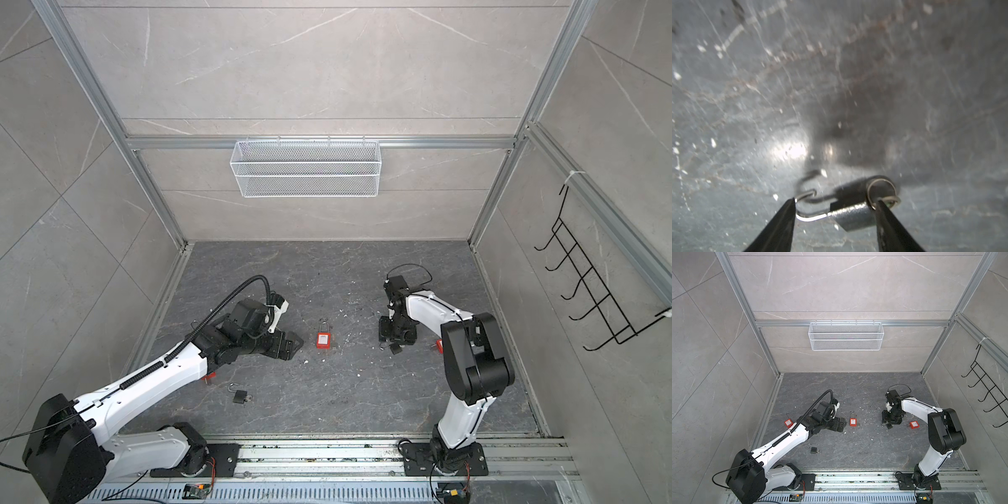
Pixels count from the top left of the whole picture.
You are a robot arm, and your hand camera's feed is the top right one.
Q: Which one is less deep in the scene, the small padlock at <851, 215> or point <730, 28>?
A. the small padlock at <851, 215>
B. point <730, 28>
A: B
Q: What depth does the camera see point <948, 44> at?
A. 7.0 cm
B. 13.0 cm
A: A
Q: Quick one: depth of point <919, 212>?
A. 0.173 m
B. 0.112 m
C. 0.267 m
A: B
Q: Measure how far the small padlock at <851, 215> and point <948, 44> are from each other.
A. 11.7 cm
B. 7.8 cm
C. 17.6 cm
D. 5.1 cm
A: A
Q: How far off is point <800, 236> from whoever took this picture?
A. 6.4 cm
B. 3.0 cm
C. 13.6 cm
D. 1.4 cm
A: C
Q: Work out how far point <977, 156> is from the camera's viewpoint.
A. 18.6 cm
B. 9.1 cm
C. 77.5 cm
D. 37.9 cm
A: B
